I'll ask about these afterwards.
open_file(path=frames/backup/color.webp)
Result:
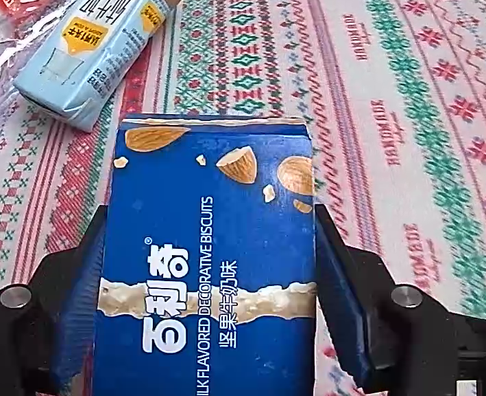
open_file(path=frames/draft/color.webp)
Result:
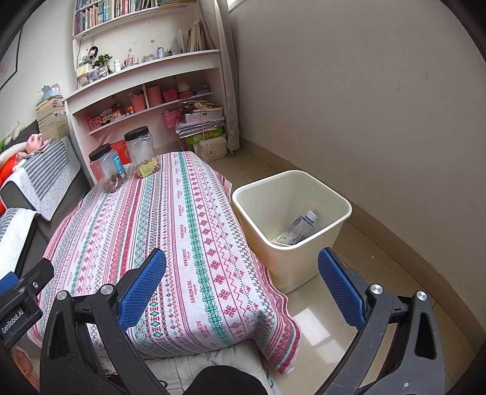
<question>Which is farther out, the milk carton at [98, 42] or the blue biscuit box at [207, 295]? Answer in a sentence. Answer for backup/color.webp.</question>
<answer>For the milk carton at [98, 42] versus the blue biscuit box at [207, 295], the deeper object is the milk carton.</answer>
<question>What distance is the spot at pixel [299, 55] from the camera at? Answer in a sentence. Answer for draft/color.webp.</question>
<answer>Seen from the camera, the spot at pixel [299, 55] lies at a depth of 57.0cm.</answer>
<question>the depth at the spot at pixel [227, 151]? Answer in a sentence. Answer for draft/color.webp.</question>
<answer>Measured from the camera, the spot at pixel [227, 151] is 127.9cm away.</answer>
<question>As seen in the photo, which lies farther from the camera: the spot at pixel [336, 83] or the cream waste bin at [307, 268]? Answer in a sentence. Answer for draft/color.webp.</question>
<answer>Seen from the camera, of the spot at pixel [336, 83] and the cream waste bin at [307, 268] the further one is the spot at pixel [336, 83].</answer>
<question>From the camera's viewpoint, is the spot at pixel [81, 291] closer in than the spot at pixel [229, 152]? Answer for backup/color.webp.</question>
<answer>Yes.</answer>
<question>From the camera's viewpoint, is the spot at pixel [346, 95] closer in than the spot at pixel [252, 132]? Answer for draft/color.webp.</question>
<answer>Yes.</answer>
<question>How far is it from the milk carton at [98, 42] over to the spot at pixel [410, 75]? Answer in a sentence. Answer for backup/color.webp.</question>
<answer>The straight-line distance between the milk carton at [98, 42] and the spot at pixel [410, 75] is 18.0cm.</answer>
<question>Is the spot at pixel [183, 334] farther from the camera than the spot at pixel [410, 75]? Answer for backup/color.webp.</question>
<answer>No.</answer>
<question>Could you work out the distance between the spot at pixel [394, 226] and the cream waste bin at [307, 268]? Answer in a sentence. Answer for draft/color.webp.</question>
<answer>In the real scene, the spot at pixel [394, 226] and the cream waste bin at [307, 268] are separated by 36.7cm, point to point.</answer>
